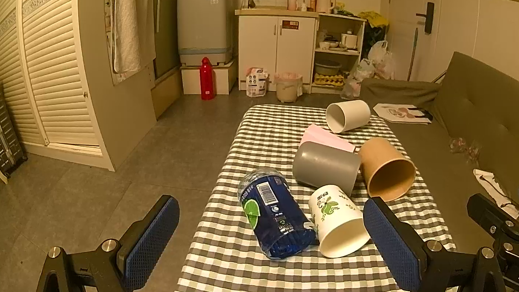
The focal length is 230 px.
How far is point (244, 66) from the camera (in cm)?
207.2
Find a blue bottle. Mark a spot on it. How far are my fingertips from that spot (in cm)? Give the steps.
Where the fingertips would meet: at (269, 192), depth: about 13.1 cm
Blue bottle: at (273, 214), depth: about 23.7 cm
Forward = object depth - fingertip depth = 23.7 - 13.1 = 10.6 cm
Right of the fingertips: about 0.4 cm
Down from the fingertips: about 5.4 cm
Total distance = sqrt(forward^2 + right^2 + down^2) = sqrt(10.6^2 + 0.4^2 + 5.4^2) = 11.9 cm
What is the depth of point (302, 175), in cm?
33.6
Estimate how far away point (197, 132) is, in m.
1.489
